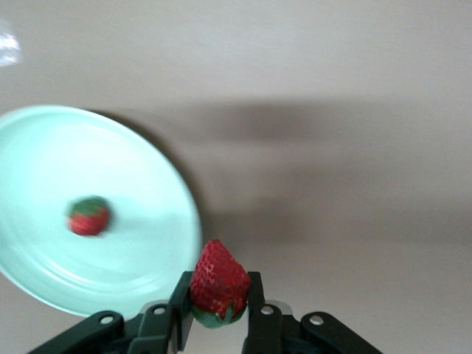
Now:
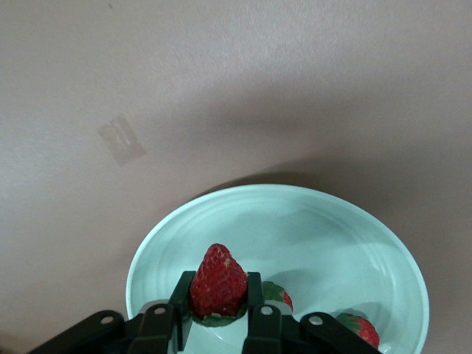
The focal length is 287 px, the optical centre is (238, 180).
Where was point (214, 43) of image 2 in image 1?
out of view
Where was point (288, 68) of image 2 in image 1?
[143, 34]
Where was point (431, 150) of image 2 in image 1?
[231, 134]
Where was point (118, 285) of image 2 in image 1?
out of view
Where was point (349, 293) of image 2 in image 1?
[154, 226]
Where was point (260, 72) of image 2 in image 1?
[122, 29]
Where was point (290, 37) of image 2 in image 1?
[149, 11]
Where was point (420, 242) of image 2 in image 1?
[212, 202]
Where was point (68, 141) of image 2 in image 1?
out of view
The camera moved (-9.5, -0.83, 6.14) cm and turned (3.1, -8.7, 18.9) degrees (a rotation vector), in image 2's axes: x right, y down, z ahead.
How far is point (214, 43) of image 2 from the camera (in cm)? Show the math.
Match in image 1: out of view, so can't triangulate
Estimated depth ≈ 16.3 cm
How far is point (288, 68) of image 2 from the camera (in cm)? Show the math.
Match in image 1: (143, 34)
Lens distortion: small
Corrected for the turn = (143, 34) rotated by (-3.1, 8.7, -18.9) degrees = (154, 88)
Shift in x = 154 - 288 = -134 px
Pixels from centre = 154 - 238 = -84 px
Depth = (focal length * move right - pixels from centre * move ahead) / shift = (287 * (-9.5) - (-84) * 6.14) / (-134) = (-2726.5 - (-515.76)) / (-134) = -2210.74 / (-134) = 16.5 cm
